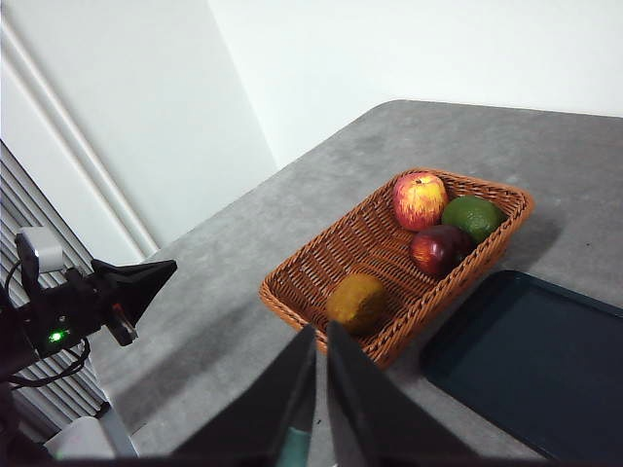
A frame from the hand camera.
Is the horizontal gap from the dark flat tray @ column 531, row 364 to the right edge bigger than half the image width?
no
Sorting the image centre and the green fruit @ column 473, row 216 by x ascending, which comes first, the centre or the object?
the centre
